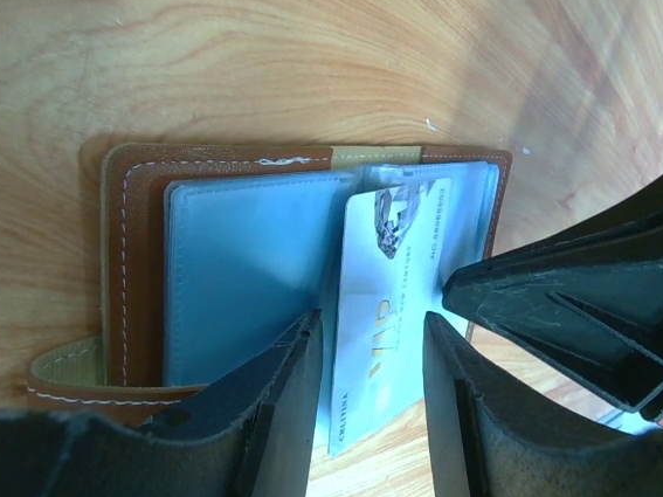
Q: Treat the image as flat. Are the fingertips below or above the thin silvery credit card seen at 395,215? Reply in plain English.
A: The fingertips appear below the thin silvery credit card seen at 395,215 in the image.
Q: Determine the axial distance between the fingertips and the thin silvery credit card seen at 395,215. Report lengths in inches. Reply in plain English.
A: The along-axis distance from the fingertips to the thin silvery credit card seen at 395,215 works out to 1.0 inches.
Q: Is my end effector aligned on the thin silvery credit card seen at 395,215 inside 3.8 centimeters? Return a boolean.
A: true
